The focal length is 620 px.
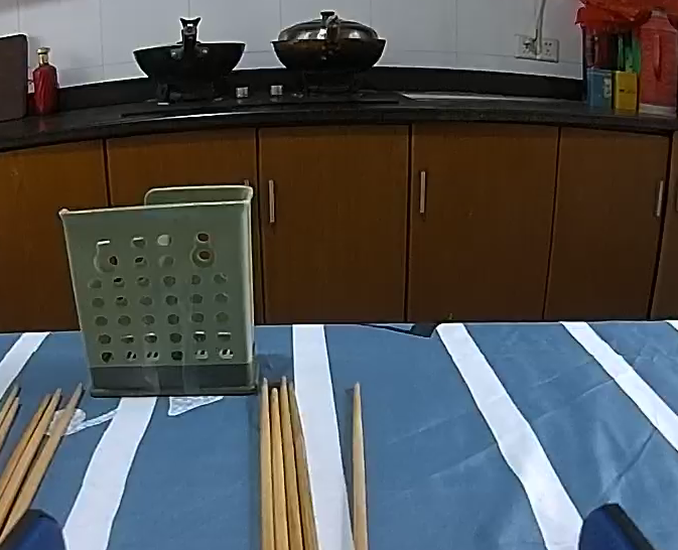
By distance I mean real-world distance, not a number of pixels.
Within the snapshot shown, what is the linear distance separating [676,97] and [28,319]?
211.5 cm

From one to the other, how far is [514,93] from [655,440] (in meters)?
1.938

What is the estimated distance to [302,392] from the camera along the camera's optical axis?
459 mm

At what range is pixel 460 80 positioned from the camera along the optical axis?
6.820ft

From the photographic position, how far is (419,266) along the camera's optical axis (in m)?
1.665

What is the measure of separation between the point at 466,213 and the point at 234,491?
1.380m

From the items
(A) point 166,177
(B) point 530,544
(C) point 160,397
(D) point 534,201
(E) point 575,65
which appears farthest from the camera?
(E) point 575,65

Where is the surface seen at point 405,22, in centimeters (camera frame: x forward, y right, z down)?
(200.0, 22.8, -87.2)

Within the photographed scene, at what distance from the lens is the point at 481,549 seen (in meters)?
0.295

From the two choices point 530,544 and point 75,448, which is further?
point 75,448

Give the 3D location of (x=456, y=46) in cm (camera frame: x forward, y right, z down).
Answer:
(204.6, 41.1, -80.6)

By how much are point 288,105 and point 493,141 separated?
54.0 cm

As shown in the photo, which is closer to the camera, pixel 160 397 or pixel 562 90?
pixel 160 397

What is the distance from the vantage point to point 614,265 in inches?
68.37

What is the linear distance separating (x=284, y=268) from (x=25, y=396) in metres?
1.184

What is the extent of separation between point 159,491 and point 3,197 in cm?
138.5

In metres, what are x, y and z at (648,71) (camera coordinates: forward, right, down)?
(1.795, 1.017, -0.699)

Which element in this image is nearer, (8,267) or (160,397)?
(160,397)

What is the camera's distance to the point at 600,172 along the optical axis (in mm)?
1641

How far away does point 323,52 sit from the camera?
1657 mm

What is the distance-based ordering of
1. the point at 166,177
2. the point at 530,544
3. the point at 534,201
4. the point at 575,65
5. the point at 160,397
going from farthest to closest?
the point at 575,65
the point at 534,201
the point at 166,177
the point at 160,397
the point at 530,544

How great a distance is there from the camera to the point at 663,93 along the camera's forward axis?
1.790 meters

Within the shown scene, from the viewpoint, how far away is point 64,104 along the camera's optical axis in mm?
1908
